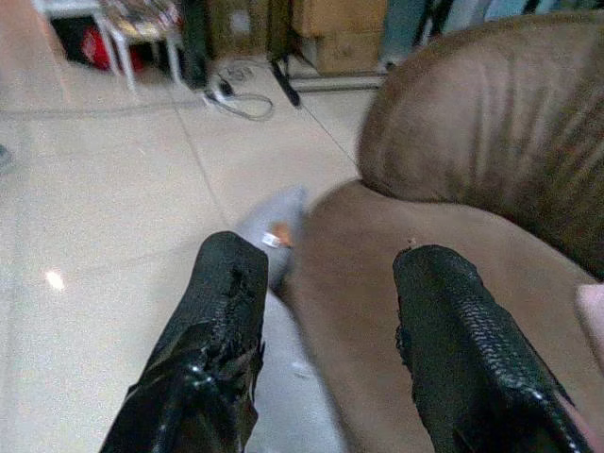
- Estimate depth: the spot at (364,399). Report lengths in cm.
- Approx. 50.2 cm
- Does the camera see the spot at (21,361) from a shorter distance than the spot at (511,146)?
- No
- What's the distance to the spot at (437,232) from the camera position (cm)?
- Approx. 71.4 cm
